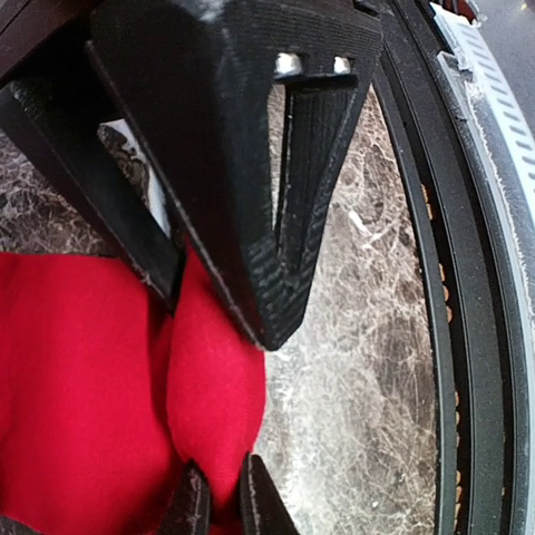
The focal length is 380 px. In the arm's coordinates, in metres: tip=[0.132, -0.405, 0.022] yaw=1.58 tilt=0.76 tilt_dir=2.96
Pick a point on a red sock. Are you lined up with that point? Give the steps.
Red sock: at (38, 389)
Going straight down, the gripper lands at: (224, 468)
Error right in the picture ≈ -0.050 m
Error up in the picture ≈ 0.020 m
Picture right, in the arm's axes = (cos(yaw), sin(yaw)) = (cos(1.58), sin(1.58)) = (-0.009, 1.000)
Picture up, in the arm's axes = (-sin(yaw), cos(yaw)) = (-1.000, -0.009)
Move = error right * picture right + error up * picture up = -0.050 * (-0.009, 1.000) + 0.020 * (-1.000, -0.009) = (-0.020, -0.050) m
Goal = tip + move = (0.132, -0.405) + (-0.020, -0.050) = (0.112, -0.455) m
Distance to move = sqrt((-0.020)^2 + (-0.050)^2) = 0.054 m
Lined up (within 0.02 m)? 0.054 >= 0.02, so no
